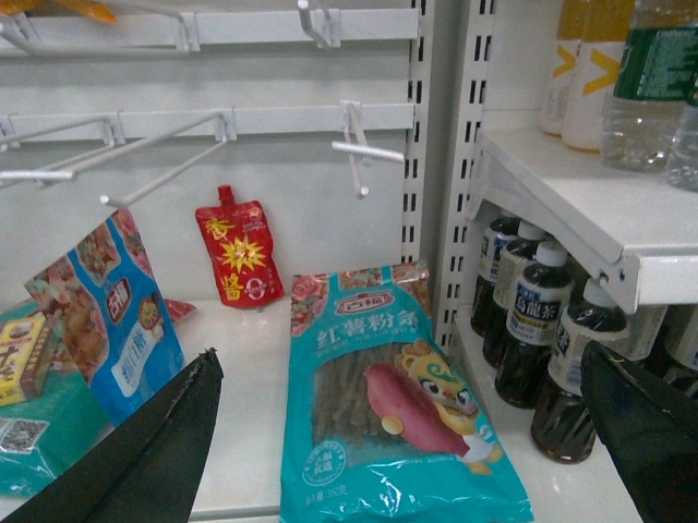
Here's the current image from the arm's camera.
For this image, is the blue packet seen at [115, 315] less than 10 inches away from the camera?
(a) Yes
(b) No
(b) No
How far would I have to move to get from the blue packet seen at [115, 315] to the surface at [453, 52] in a straight line?
(a) 19 inches
(b) 11 inches
(a) 19 inches
What depth would a depth sensor at the camera report for the surface at [52, 381]?
(a) 31 inches
(b) 56 inches
(c) 9 inches
(d) 17 inches
(d) 17 inches
Can you estimate how far the surface at [354, 428] is from the surface at [538, 411]?
(a) 8 inches
(b) 5 inches
(a) 8 inches
Distance between the surface at [52, 381] and the surface at [5, 415] please
(a) 3 inches
(b) 2 inches
(b) 2 inches
Which is closer to where the photo was taken from, the surface at [283, 28] or the surface at [453, 52]?
(a) the surface at [283, 28]
(b) the surface at [453, 52]
(a) the surface at [283, 28]
Give me the range from the camera to the surface at [538, 411].
(a) 5 inches
(b) 8 inches
(c) 12 inches
(d) 19 inches
(d) 19 inches
What is the depth value of the surface at [354, 428]?
(a) 16 inches
(b) 31 inches
(c) 8 inches
(a) 16 inches
